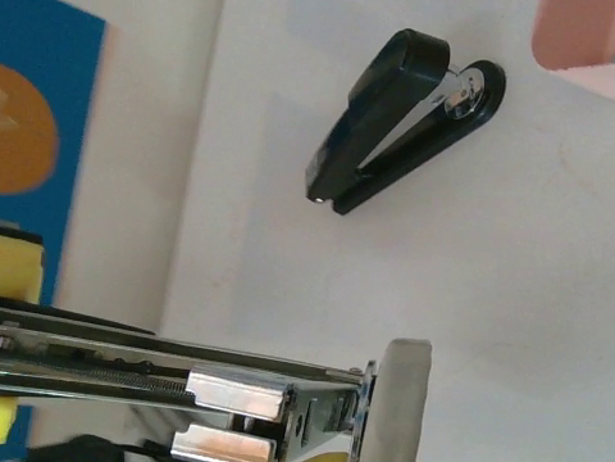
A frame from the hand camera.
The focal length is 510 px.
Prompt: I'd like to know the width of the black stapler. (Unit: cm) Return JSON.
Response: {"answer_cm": 6.1}

